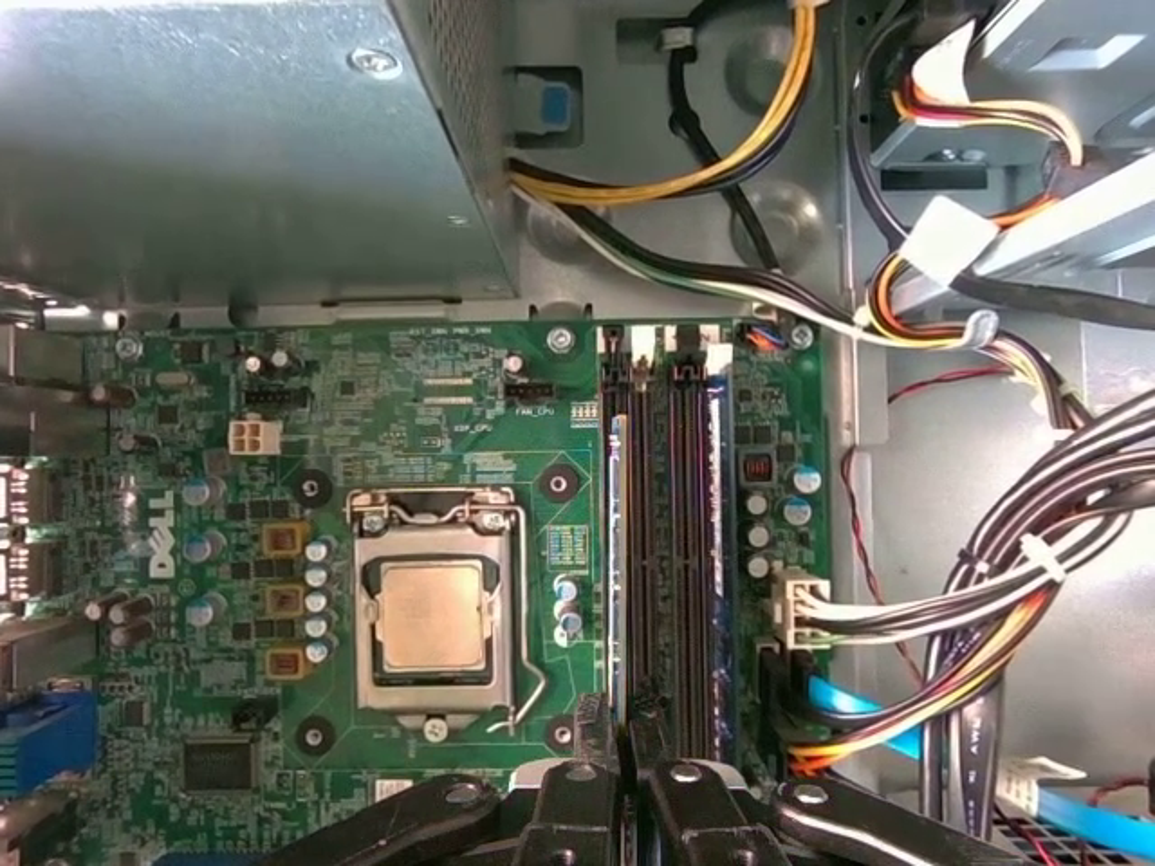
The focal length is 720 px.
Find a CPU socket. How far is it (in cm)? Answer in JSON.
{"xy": [439, 551], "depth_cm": 21.4}
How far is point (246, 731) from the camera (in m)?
0.215
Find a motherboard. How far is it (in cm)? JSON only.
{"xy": [354, 554], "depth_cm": 21.6}
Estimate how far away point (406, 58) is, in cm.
8.9
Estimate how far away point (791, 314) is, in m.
0.215
